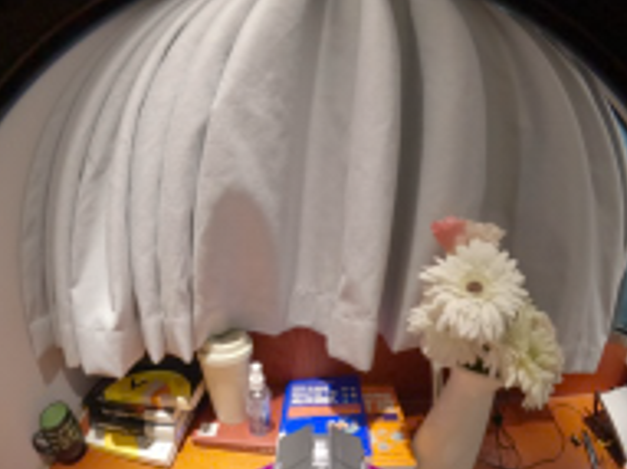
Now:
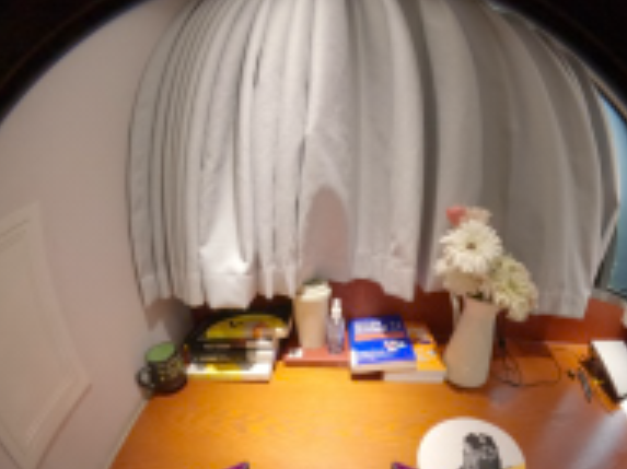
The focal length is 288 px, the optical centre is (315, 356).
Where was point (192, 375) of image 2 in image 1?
[90, 444]
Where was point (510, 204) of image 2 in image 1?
[517, 224]
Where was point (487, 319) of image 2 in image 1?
[484, 398]
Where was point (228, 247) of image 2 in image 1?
[98, 289]
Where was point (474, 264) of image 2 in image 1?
[480, 320]
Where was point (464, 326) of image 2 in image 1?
[447, 404]
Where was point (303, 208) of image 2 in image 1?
[199, 224]
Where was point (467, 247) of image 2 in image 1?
[468, 289]
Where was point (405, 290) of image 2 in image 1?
[358, 353]
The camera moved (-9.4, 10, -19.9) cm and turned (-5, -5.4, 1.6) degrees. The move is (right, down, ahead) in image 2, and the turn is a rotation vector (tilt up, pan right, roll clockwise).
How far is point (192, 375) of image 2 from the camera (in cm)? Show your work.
In image 1: (90, 444)
Lens distortion: too large to triangulate
Estimated depth: about 66.7 cm
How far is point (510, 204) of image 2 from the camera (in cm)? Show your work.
In image 1: (517, 224)
Lens distortion: too large to triangulate
Estimated depth: about 54.6 cm
